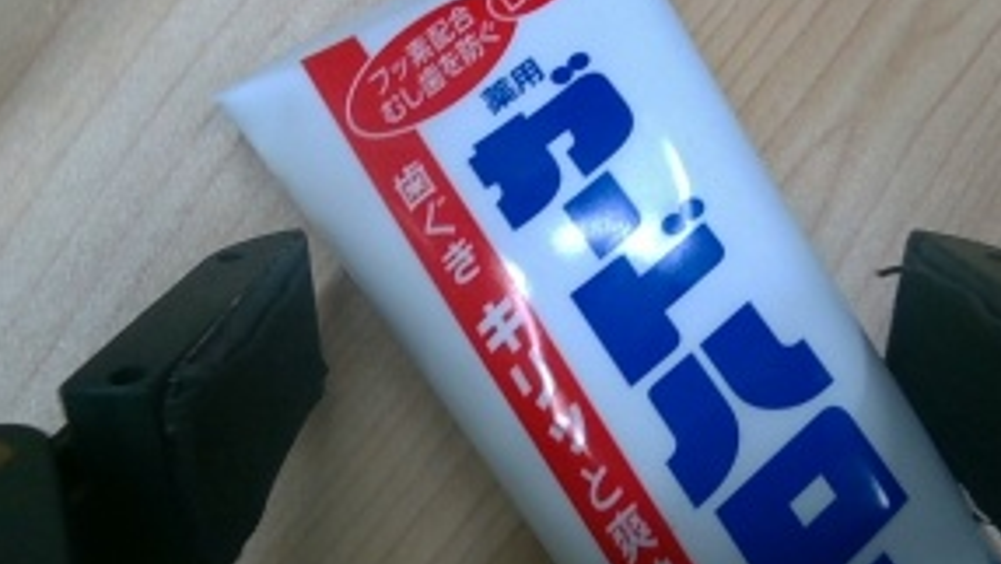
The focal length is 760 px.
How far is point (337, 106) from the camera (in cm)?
9.0
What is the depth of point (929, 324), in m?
0.09
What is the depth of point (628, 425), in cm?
7.7
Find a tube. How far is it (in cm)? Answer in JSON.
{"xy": [537, 201], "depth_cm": 8.5}
